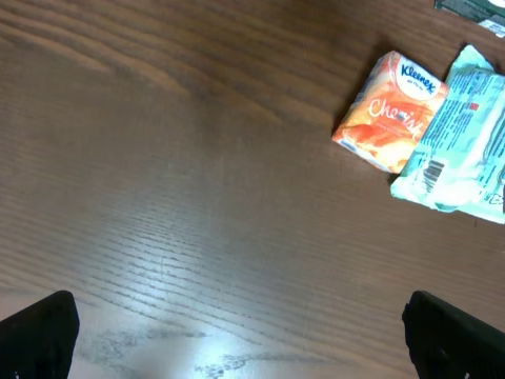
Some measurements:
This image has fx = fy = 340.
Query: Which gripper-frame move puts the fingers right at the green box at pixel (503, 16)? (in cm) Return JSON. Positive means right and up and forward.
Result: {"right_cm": 19.5, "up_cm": 7.8, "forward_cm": 20.9}
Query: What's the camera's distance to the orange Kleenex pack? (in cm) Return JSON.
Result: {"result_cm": 24.3}
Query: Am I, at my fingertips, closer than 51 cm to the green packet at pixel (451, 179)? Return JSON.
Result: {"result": true}
